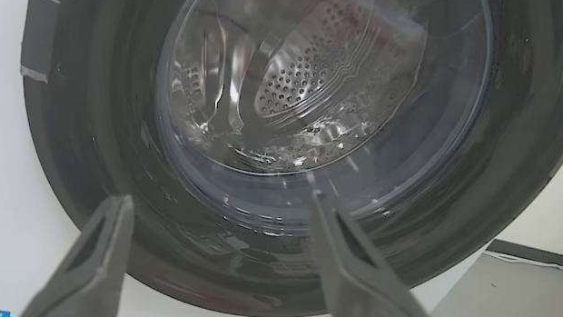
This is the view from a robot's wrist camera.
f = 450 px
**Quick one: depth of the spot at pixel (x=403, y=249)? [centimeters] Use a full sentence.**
The spot at pixel (x=403, y=249) appears at a camera distance of 47.6 centimetres.

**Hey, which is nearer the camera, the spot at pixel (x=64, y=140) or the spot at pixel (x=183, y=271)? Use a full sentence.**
Looking at the spot at pixel (x=64, y=140) and the spot at pixel (x=183, y=271), the camera sits closer to the spot at pixel (x=64, y=140).

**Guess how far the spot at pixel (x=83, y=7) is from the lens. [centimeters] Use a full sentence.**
The range from the camera to the spot at pixel (x=83, y=7) is 27.6 centimetres.

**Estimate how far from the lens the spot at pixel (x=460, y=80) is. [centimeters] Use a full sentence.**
The camera is separated from the spot at pixel (x=460, y=80) by 42.6 centimetres.

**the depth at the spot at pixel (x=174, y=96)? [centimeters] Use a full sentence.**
Along the camera's viewing axis, the spot at pixel (x=174, y=96) is 37.0 centimetres out.

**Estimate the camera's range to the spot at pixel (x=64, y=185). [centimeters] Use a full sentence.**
Relative to the camera, the spot at pixel (x=64, y=185) sits at a depth of 34.4 centimetres.

